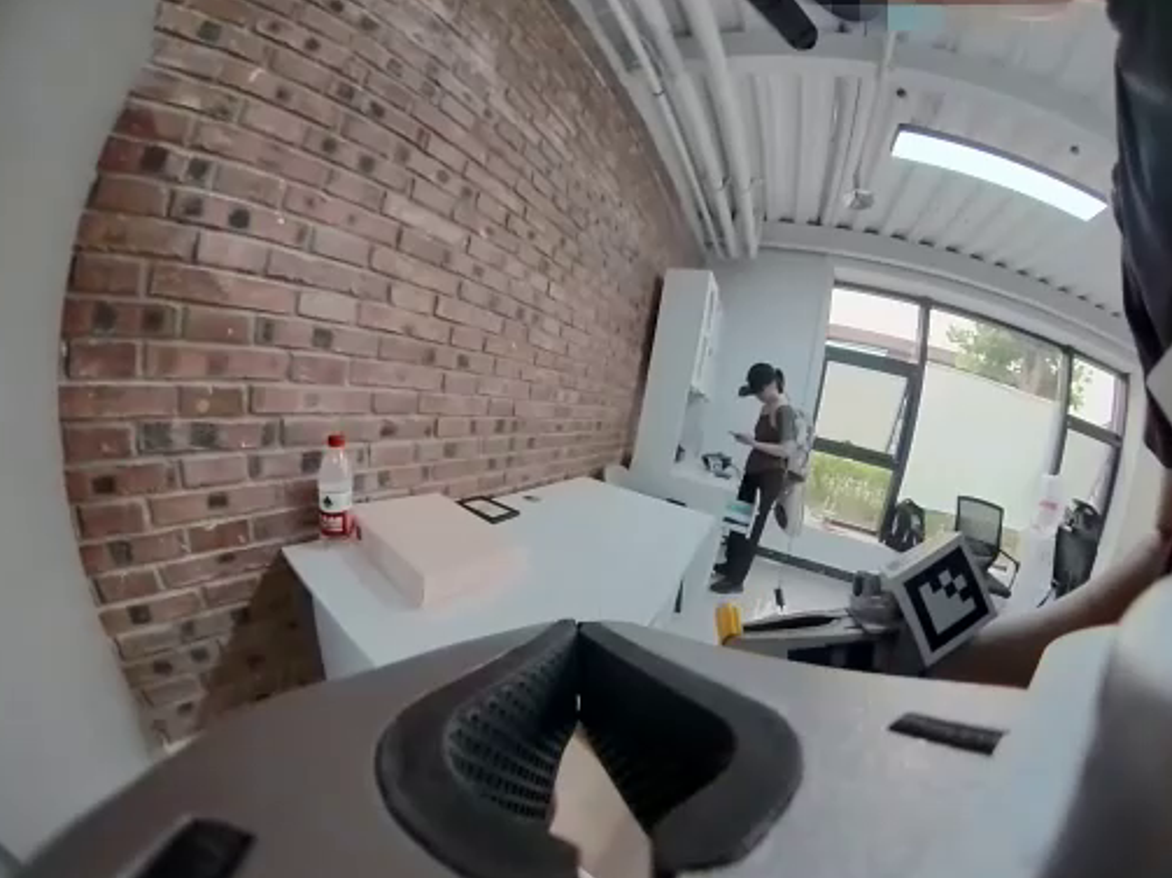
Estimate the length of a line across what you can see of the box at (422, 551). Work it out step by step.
Actual span ≈ 27.7 cm
Endpoints: (369, 560), (507, 537)
Span in pixels = √((507 − 369)² + (560 − 537)²) = 140 px
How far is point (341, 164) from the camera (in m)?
0.474
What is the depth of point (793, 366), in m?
2.740
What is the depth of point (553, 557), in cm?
80.6
